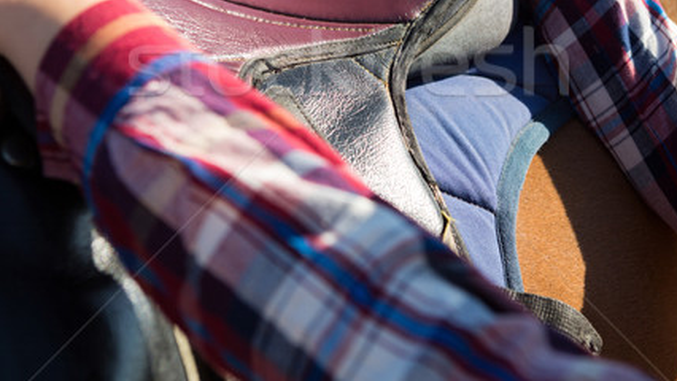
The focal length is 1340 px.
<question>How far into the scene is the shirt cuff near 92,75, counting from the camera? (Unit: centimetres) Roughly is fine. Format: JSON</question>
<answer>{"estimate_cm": 86}</answer>
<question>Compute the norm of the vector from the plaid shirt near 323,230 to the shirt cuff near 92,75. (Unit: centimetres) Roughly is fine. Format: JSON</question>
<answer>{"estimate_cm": 18}</answer>
